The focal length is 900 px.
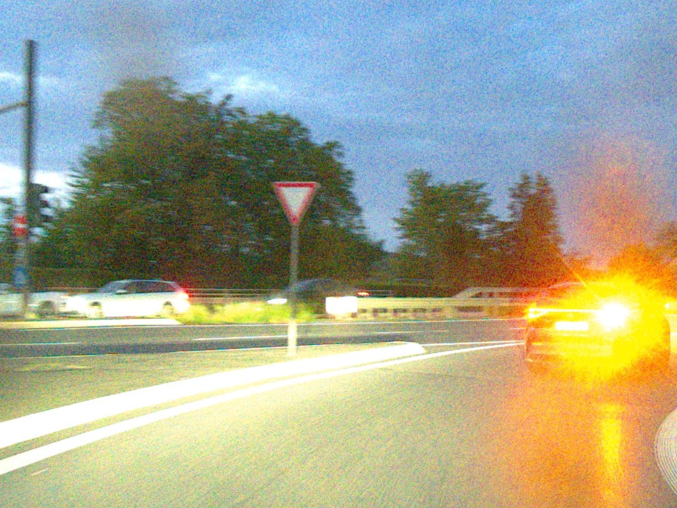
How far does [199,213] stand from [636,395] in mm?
37600

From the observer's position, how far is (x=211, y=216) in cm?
4911

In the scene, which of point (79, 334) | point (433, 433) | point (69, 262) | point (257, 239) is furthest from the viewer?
point (257, 239)

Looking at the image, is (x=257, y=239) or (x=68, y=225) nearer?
(x=68, y=225)

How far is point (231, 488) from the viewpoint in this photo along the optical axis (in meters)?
6.72

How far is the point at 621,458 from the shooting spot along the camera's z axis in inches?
331

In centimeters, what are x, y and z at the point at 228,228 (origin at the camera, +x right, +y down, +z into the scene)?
(-613, -131, 5004)

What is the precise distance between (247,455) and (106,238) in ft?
135

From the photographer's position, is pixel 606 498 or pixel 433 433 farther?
pixel 433 433

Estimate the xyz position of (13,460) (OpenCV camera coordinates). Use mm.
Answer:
(-2680, 1621, 7315)

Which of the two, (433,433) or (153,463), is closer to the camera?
(153,463)

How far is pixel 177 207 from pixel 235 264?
630 centimetres

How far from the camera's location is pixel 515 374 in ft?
51.8

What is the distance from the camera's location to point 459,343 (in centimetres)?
2255

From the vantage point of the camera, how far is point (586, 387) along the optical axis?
558 inches

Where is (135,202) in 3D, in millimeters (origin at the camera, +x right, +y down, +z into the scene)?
(-11574, -2766, 51155)

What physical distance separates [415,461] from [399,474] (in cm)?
61

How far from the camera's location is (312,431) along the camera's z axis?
9.30 metres

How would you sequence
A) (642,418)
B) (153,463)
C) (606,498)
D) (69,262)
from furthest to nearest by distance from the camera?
(69,262) → (642,418) → (153,463) → (606,498)

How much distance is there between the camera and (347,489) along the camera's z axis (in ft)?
22.2

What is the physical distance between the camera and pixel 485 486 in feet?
23.2

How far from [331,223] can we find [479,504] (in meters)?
52.1

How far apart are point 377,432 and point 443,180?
233 feet
